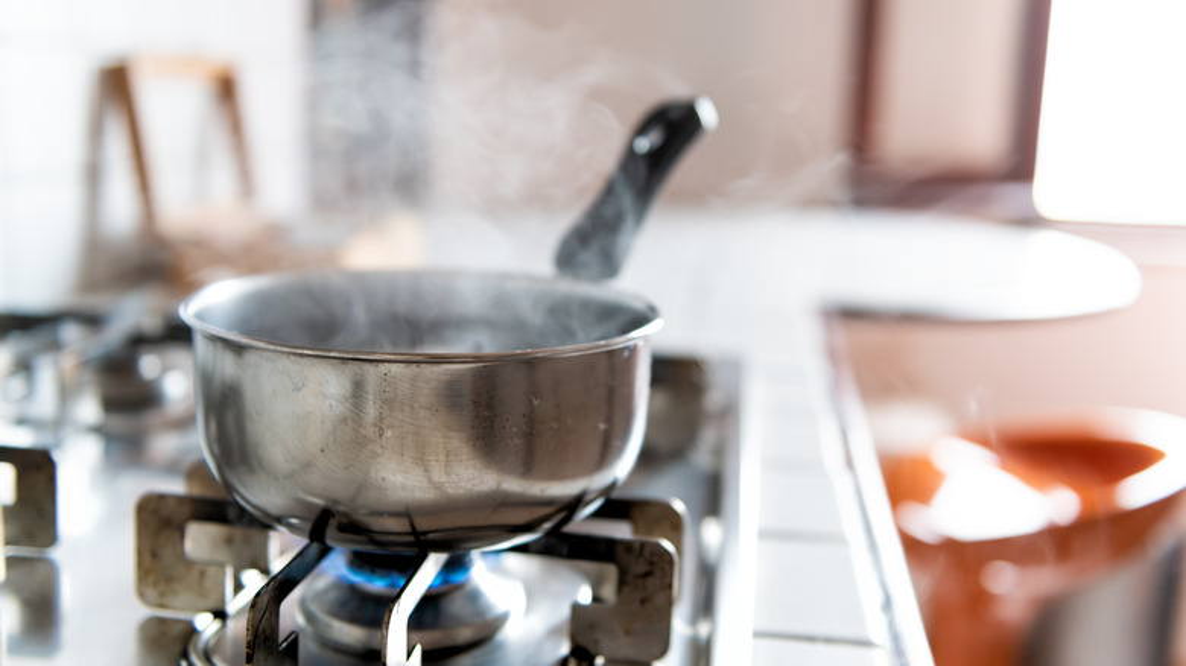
1. Tell me how far into the scene the point at (604,393) sits, measured from the camera. I need it in cm.
The camera is 49.1 cm from the point at (604,393).
2. What distance separates the saucepan at (437,385) from the camera? I need it in cm.
Depth: 45.9 cm.
3. Would the stove burner at (379,584) be farther from the viewpoint than the black handle at (631,190)?
nope
4. Which is nearer to us in this shot, the point at (373,529) or the point at (587,301)?
The point at (373,529) sits closer.
5. How far does the point at (251,312) lie from the point of view of this shot? I need it in cm.
I'd say 57.3 cm.
